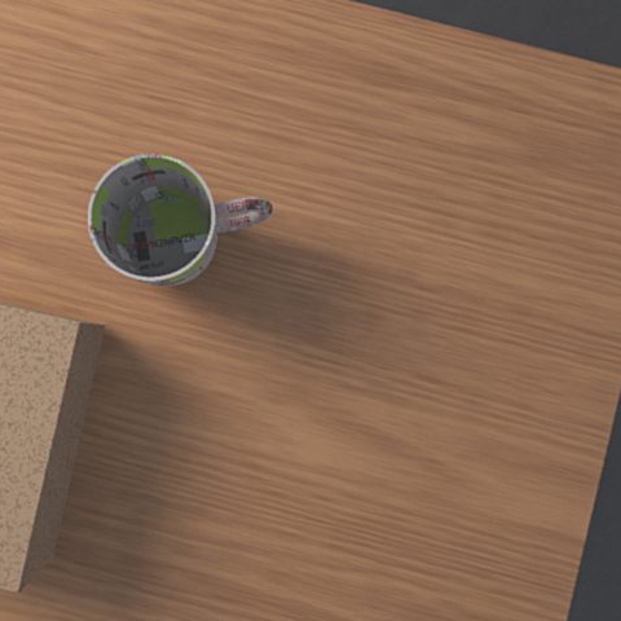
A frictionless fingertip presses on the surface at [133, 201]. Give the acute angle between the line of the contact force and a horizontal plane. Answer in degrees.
5
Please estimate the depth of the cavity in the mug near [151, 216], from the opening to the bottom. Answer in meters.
0.099
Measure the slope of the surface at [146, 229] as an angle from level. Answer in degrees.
0
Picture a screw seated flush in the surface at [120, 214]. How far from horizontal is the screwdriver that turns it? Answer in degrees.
4
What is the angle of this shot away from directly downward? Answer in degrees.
5
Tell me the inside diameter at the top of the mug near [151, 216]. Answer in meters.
0.078
